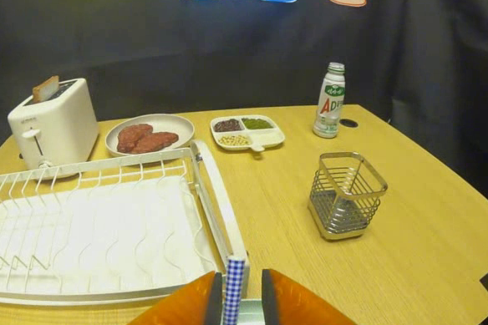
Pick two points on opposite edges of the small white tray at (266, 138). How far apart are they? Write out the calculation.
Real span ≈ 15.9 cm
Opposite edges: (211, 132), (282, 132)
Span in pixels = 282 - 211 = 71 px
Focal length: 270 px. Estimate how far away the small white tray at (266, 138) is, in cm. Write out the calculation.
Distance = focal length * real span / span in pixels = 270 * 15.9 / 71 = 60.5 cm
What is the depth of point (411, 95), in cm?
86.4
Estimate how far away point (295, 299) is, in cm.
11.0
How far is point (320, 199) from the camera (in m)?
0.371
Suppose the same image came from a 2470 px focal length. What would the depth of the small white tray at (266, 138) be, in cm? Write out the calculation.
Distance = focal length * real span / span in pixels = 2470 * 15.9 / 71 = 553.1 cm
